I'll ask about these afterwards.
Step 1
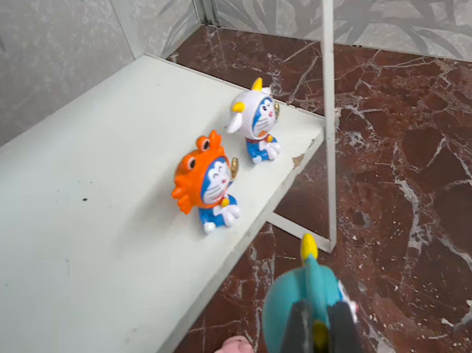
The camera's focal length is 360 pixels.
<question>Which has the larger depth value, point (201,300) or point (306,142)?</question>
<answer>point (306,142)</answer>
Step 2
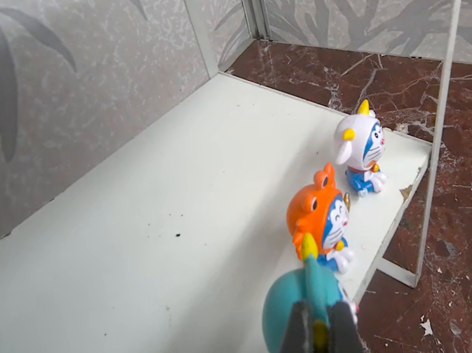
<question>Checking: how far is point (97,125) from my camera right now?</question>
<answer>about 20.8in</answer>
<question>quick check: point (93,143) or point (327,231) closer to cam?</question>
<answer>point (327,231)</answer>
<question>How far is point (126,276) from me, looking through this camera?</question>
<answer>about 8.5in</answer>
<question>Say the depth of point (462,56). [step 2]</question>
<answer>about 22.1in</answer>
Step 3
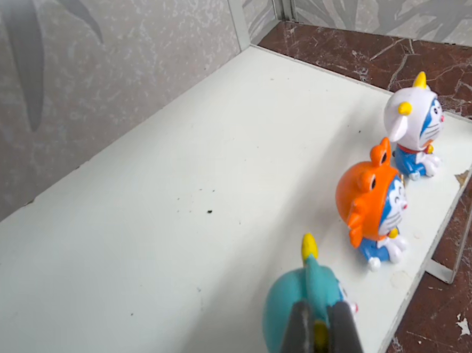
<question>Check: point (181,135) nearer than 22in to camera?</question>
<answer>yes</answer>
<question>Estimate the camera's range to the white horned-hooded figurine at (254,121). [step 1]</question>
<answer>about 8.5in</answer>
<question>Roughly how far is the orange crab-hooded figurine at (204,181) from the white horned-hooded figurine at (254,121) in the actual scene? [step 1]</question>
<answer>about 1.9in</answer>
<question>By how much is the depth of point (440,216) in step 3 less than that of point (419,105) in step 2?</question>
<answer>12.1in</answer>
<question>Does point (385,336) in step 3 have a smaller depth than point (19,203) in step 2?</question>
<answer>yes</answer>
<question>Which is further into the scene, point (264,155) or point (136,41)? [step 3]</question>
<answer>point (136,41)</answer>
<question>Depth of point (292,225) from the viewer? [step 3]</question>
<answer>about 7.0in</answer>
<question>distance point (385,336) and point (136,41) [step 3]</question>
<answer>about 18.2in</answer>
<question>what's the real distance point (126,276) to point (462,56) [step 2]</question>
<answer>about 24.7in</answer>
